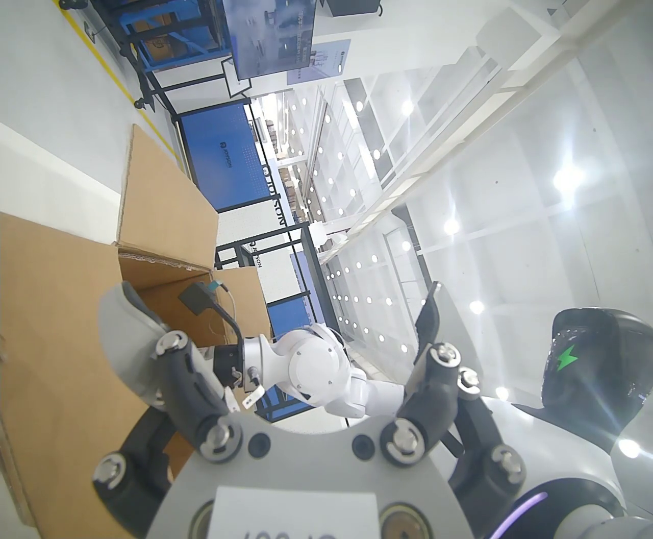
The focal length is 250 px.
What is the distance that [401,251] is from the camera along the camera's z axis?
6.007 metres

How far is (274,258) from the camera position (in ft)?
10.793

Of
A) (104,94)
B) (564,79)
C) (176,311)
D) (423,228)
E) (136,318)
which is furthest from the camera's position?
(423,228)

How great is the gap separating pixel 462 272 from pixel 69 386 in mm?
5539

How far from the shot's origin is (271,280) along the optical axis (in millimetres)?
3290

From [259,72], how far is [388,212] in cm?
453.0

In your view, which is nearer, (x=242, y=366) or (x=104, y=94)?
(x=242, y=366)

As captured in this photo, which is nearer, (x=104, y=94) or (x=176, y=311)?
(x=176, y=311)

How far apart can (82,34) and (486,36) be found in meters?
4.194

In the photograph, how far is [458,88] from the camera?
163.46 inches

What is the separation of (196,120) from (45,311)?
4139 millimetres

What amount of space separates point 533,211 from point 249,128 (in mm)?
4560

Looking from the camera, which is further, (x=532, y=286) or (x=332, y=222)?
(x=332, y=222)

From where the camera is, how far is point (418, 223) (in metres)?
5.489

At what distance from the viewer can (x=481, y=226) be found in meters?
4.371

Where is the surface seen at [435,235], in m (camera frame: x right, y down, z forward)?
(2.627, -0.825, 5.124)

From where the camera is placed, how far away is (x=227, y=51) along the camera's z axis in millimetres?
2488

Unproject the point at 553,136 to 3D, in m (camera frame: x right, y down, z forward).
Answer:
(3.627, -2.061, 3.355)

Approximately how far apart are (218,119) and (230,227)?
1557 mm

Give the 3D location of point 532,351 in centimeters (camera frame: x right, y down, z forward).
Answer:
(366.4, 128.5, 385.6)

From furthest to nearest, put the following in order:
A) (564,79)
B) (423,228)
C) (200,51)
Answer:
(423,228)
(564,79)
(200,51)

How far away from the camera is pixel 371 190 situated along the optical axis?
5.633 metres

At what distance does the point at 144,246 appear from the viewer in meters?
0.246
